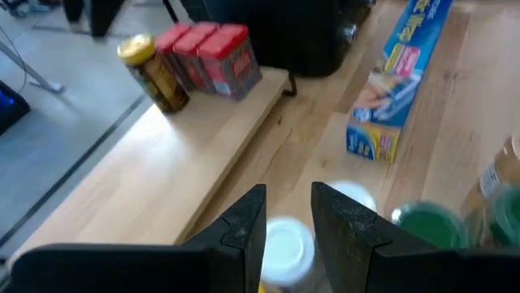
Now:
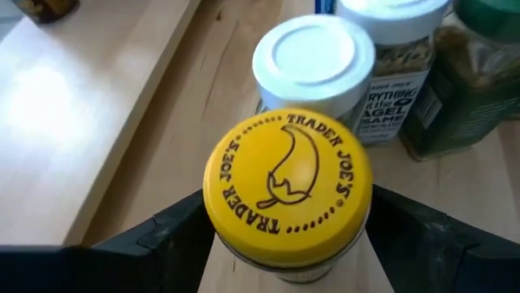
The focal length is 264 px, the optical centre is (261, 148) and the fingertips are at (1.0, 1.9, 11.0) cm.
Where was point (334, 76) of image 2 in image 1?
[292, 269]
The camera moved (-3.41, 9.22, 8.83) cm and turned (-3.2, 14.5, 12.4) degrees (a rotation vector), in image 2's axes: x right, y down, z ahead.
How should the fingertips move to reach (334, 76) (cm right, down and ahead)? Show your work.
Match in image 1: (292, 269)
Lens distortion: small
Corrected for the turn = (292, 269) rotated by (3.2, -14.5, -12.4) degrees = (248, 249)
Disparity in y = 249 - 76 = 173 px
Pixels from centre = 249 - 148 = 101 px
Depth = (focal length * move down - pixels from centre * move ahead) / disparity = (264 * 9.22 - 101 * 8.83) / 173 = (2434.08 - 891.83) / 173 = 1542.25 / 173 = 8.9 cm
Right of the camera = (x - centre x) * depth / focal length = (334 - 261) * 8.9 / 264 = 2.5 cm
Down from the camera = (y - centre y) * depth / focal length = (76 - 148) * 8.9 / 264 = -2.4 cm
Offset = (right, down, depth) - fingertips = (2.5, -2.4, 8.9) - (1.0, 1.9, 11.0) = (1.5, -4.3, -2.1) cm
Is that point where the fingertips would close? no
